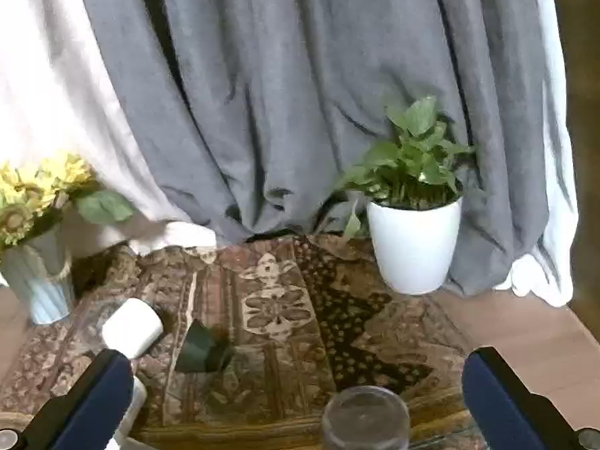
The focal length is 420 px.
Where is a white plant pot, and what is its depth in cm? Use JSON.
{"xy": [412, 243], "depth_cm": 55.2}
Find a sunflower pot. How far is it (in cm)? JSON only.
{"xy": [37, 268], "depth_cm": 56.2}
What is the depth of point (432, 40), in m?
0.489
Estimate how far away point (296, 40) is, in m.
0.519
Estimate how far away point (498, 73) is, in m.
0.453
